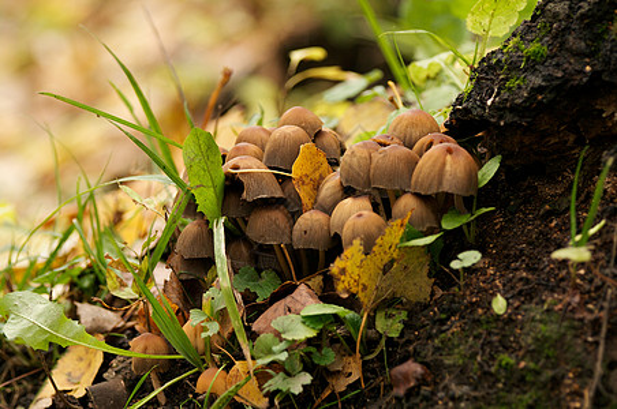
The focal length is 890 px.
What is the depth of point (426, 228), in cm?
36.9
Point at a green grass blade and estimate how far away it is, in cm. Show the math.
Pixel: (113, 119)
Opposite edges: (40, 93), (180, 145)
Apparent size = √((180 − 40)² + (145 − 93)²) = 149 px
Physical size ≈ 6.7 cm
Distance from the camera = focal length × physical size / apparent size = 890 × 6.7 / 149 = 40.0 cm
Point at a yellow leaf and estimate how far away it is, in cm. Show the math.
Pixel: (384, 270)
Opposite edges: (331, 273), (427, 266)
Apparent size = √((427 − 331)² + (273 − 266)²) = 96 px
Physical size ≈ 4.0 cm
Distance from the camera = focal length × physical size / apparent size = 890 × 4.0 / 96 = 37.1 cm
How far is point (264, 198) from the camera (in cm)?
39.9
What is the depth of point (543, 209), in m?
0.375
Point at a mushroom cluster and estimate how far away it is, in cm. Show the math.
Pixel: (339, 199)
Opposite edges: (180, 235), (470, 156)
Apparent size = √((470 − 180)² + (235 − 156)²) = 301 px
Physical size ≈ 13.1 cm
Distance from the camera = focal length × physical size / apparent size = 890 × 13.1 / 301 = 38.7 cm
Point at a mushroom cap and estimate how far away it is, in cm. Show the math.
Pixel: (445, 172)
Opposite edges: (411, 176), (477, 169)
Apparent size = √((477 − 411)² + (176 − 169)²) = 66 px
Physical size ≈ 2.6 cm
Distance from the camera = focal length × physical size / apparent size = 890 × 2.6 / 66 = 35.1 cm
